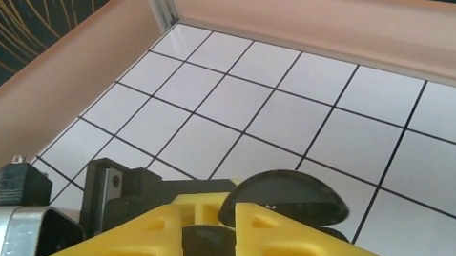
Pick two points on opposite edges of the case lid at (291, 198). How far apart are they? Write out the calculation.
True size ~ 4.1 cm
Edges: (226, 198), (341, 198)
Size in pixels = 341 - 226 = 115 px
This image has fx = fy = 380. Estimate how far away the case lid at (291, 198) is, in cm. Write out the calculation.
Distance = focal length * true size / size in pixels = 380 * 4.1 / 115 = 13.5 cm
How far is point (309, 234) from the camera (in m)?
0.073
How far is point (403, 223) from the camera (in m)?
0.422
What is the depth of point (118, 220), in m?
0.162
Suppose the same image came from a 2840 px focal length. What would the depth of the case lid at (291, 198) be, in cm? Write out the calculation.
Distance = focal length * true size / size in pixels = 2840 * 4.1 / 115 = 101.3 cm
